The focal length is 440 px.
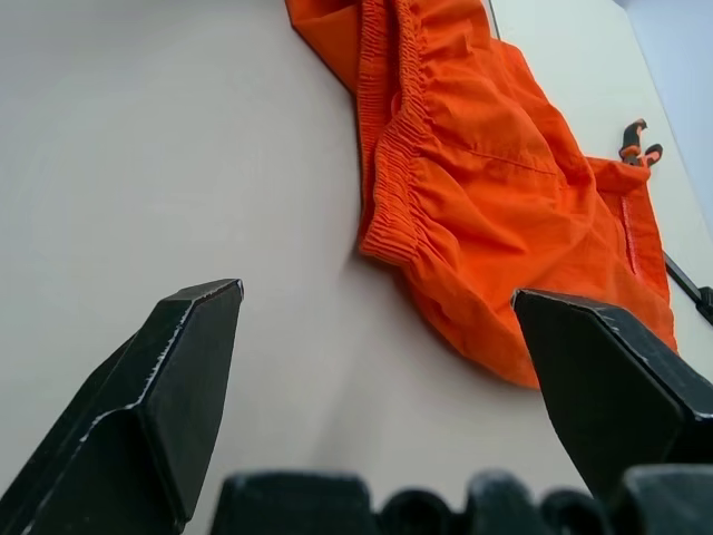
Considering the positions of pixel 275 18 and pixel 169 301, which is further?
pixel 275 18

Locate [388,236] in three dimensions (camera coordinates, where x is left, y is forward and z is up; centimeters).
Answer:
(-1.7, 20.2, 1.3)

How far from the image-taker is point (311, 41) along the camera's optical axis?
257mm

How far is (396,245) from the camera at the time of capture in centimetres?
20.2

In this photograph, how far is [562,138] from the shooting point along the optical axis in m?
0.318

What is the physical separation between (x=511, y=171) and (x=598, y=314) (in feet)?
0.716

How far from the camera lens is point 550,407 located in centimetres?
8.8

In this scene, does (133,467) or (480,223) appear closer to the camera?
(133,467)

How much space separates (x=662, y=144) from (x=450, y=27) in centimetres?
45.7

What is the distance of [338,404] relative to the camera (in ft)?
0.606

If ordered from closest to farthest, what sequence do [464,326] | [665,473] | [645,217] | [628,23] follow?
[665,473] → [464,326] → [645,217] → [628,23]

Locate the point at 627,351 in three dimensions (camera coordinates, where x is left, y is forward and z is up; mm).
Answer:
(-41, 65, -13)

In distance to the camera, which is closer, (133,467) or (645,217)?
(133,467)

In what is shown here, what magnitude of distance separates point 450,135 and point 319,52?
92 mm

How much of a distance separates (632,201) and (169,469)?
0.443 m

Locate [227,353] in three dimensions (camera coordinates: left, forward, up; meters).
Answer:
(0.026, 0.093, -0.018)

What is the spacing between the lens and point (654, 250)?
38.4 centimetres

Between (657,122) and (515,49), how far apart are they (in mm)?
401

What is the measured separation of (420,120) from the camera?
0.244 m

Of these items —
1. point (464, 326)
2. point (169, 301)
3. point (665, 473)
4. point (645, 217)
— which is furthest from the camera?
point (645, 217)

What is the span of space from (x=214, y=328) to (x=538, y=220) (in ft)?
0.754

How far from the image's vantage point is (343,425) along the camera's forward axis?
18.2cm

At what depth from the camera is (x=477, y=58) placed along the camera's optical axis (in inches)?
11.21
